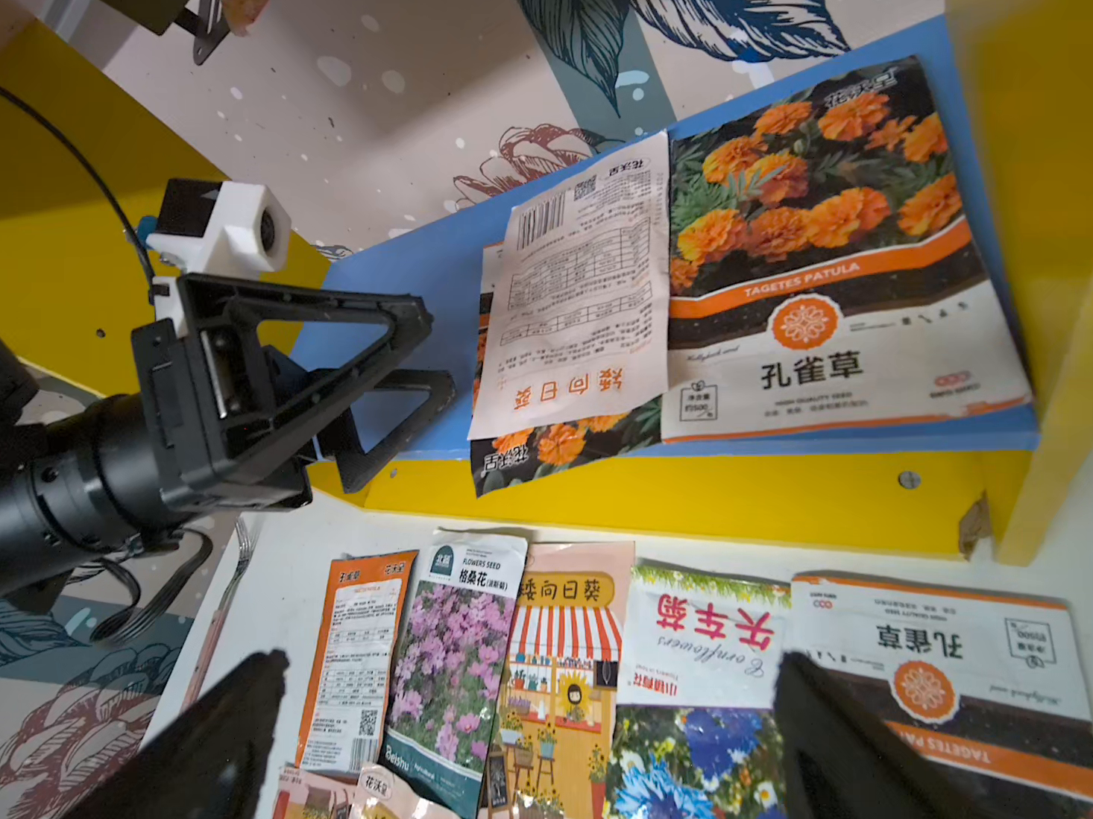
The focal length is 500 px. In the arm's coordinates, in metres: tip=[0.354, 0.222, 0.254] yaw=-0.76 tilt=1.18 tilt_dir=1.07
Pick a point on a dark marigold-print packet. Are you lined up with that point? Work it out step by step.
Dark marigold-print packet: pixel (546, 448)
Spot straight below the gripper: (772, 752)
Gap right in the image: about -0.046 m
Gap up in the image: about 0.109 m
Image right, in the arm's axes = (cos(yaw), sin(yaw)) = (cos(-0.76), sin(-0.76)) = (0.725, -0.689)
Image up, in the arm's axes = (-sin(yaw), cos(yaw)) = (0.689, 0.725)
Move = gap right * image right + gap up * image up = -0.046 * (0.725, -0.689) + 0.109 * (0.689, 0.725) = (0.042, 0.111) m
Goal = tip + move = (0.354, 0.222) + (0.042, 0.111) = (0.396, 0.333) m
Distance to move = sqrt(0.042^2 + 0.111^2) = 0.119 m
Lined up (within 0.02 m)? 0.119 >= 0.02, so no
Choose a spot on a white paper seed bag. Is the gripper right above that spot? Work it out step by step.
White paper seed bag: pixel (577, 289)
Spot straight below the gripper: (772, 752)
Gap right in the image: about -0.020 m
Gap up in the image: about 0.192 m
Image right, in the arm's axes = (cos(yaw), sin(yaw)) = (cos(-0.76), sin(-0.76)) = (0.725, -0.689)
Image up, in the arm's axes = (-sin(yaw), cos(yaw)) = (0.689, 0.725)
Move = gap right * image right + gap up * image up = -0.020 * (0.725, -0.689) + 0.192 * (0.689, 0.725) = (0.118, 0.153) m
Goal = tip + move = (0.354, 0.222) + (0.118, 0.153) = (0.472, 0.375) m
Distance to move = sqrt(0.118^2 + 0.153^2) = 0.193 m
Lined up (within 0.02 m)? 0.193 >= 0.02, so no
